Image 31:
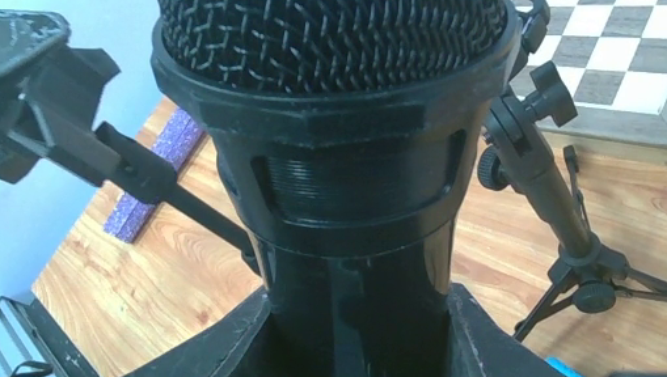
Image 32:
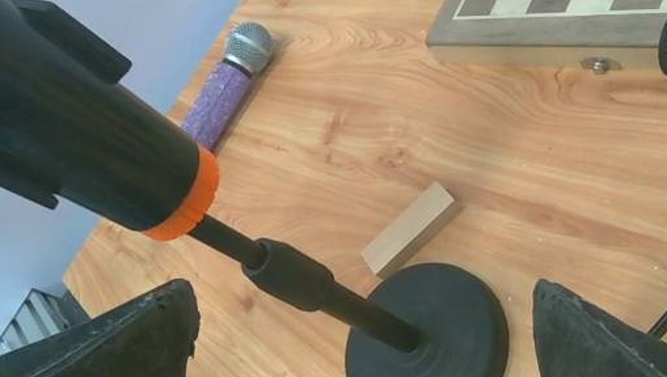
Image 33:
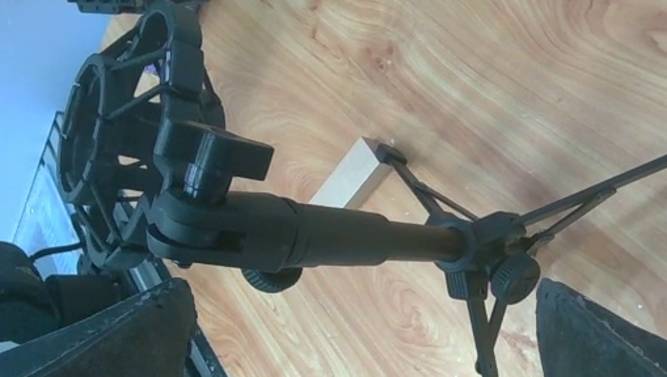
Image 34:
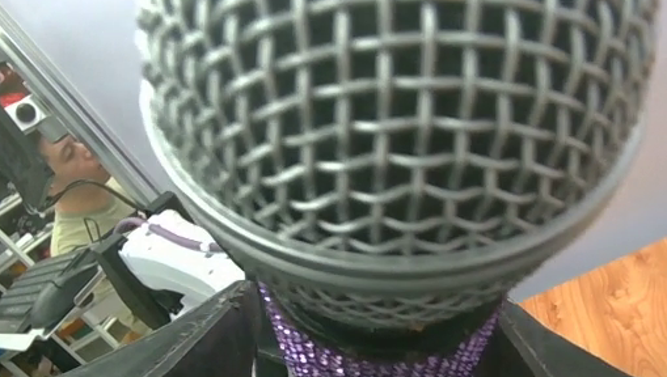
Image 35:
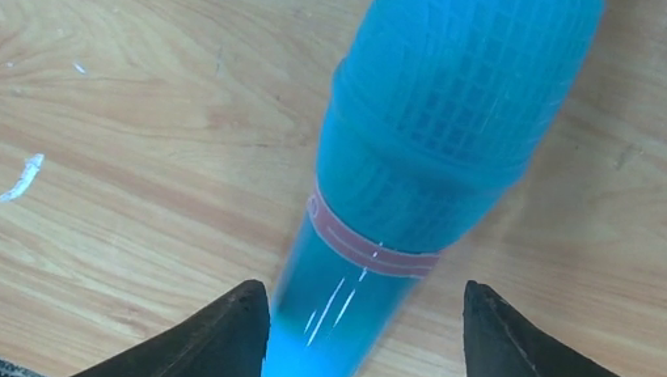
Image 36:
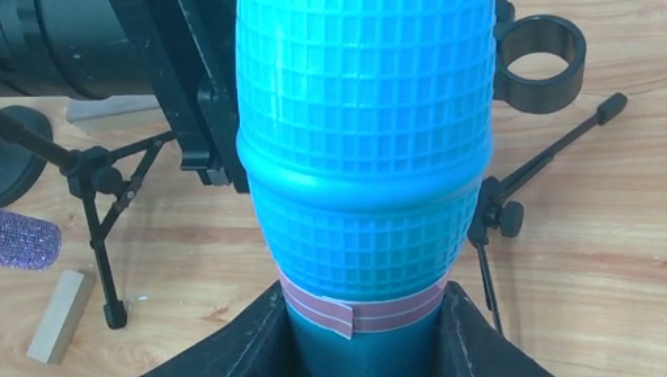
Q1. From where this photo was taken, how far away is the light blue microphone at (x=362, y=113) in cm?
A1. 7.9 centimetres

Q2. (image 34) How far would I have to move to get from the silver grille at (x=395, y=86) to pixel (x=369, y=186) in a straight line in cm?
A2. 1.1 centimetres

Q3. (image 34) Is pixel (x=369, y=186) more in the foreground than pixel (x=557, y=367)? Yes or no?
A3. yes

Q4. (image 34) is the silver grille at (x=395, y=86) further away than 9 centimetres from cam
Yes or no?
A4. no

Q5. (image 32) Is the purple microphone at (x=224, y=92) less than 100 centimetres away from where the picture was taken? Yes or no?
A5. yes

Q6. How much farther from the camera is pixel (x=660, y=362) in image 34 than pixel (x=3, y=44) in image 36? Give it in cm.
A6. 32.5 centimetres

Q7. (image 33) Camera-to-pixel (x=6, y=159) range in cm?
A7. 75.9 centimetres

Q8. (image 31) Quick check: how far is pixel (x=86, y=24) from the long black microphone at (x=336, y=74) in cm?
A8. 81.4 centimetres

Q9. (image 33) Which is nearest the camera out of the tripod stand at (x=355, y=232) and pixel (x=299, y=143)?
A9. the tripod stand at (x=355, y=232)

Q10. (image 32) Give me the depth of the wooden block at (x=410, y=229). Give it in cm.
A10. 38.5 centimetres

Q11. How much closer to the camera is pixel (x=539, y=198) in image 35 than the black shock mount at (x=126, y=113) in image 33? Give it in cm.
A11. 3.7 centimetres

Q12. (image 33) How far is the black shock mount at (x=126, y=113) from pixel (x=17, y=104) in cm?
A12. 63.4 centimetres

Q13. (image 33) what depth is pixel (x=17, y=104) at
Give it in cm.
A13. 72.7 centimetres

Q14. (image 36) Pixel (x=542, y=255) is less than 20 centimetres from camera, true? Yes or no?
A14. no

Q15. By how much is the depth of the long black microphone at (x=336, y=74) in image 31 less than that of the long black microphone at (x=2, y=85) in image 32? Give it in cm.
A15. 6.2 centimetres

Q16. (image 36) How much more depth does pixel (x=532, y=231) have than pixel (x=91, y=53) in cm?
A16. 16.9 centimetres

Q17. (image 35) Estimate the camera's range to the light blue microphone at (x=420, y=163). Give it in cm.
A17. 10.9 centimetres

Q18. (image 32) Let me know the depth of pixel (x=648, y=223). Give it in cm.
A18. 29.5 centimetres

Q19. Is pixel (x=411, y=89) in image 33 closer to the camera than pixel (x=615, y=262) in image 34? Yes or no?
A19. yes

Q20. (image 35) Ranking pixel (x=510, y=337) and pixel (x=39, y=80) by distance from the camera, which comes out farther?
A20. pixel (x=39, y=80)

